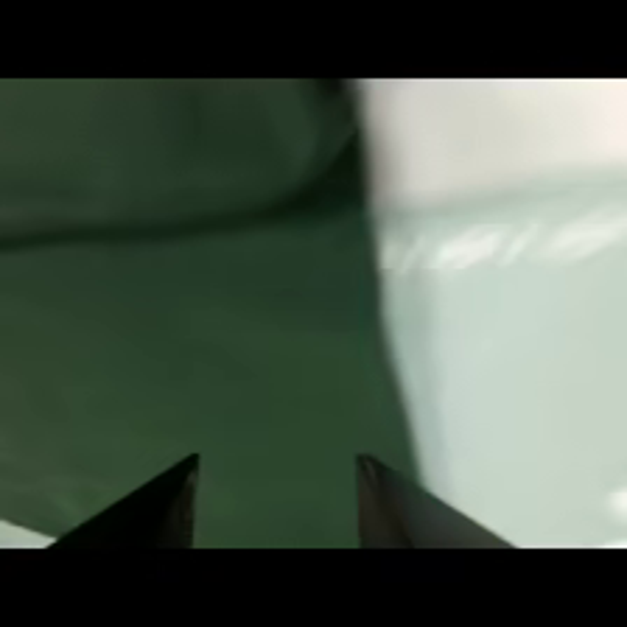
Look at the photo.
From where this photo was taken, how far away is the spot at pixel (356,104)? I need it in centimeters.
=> 20.9 cm.
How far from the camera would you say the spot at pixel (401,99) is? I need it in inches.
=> 8.0 in.
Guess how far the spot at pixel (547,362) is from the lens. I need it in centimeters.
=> 21.0 cm.
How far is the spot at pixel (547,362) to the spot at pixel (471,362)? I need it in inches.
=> 1.0 in.
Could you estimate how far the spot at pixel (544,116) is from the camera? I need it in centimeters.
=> 18.4 cm.
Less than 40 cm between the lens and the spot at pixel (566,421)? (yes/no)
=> Yes.
